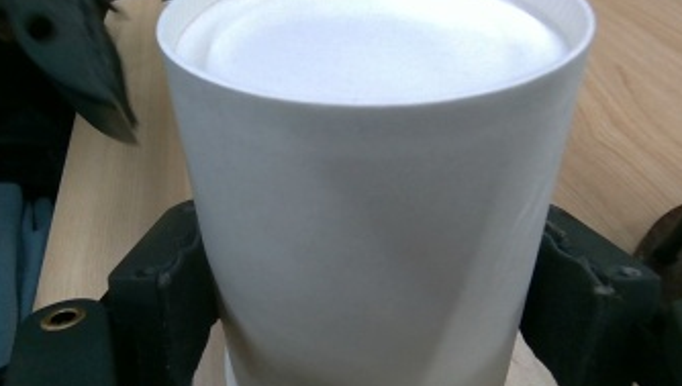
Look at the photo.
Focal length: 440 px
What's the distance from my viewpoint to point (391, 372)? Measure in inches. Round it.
3 inches.
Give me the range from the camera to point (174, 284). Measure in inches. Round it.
3 inches.
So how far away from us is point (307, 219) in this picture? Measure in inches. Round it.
2 inches.
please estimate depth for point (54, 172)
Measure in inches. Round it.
12 inches.
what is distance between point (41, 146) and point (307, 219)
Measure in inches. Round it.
14 inches.
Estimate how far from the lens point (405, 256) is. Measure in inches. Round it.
2 inches.
